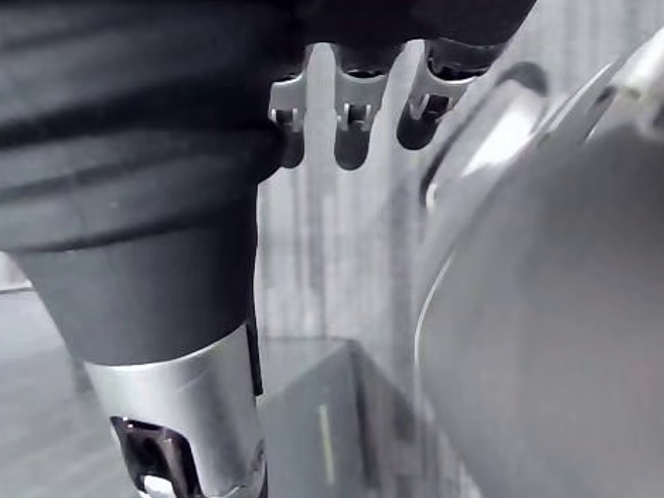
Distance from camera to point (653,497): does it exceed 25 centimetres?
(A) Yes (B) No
(B) No
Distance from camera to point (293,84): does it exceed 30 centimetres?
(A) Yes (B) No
(B) No
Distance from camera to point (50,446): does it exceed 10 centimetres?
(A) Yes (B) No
(A) Yes
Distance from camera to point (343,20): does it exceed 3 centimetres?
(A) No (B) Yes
(B) Yes
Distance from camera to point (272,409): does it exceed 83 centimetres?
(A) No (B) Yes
(A) No
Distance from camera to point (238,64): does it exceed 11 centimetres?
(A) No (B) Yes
(A) No
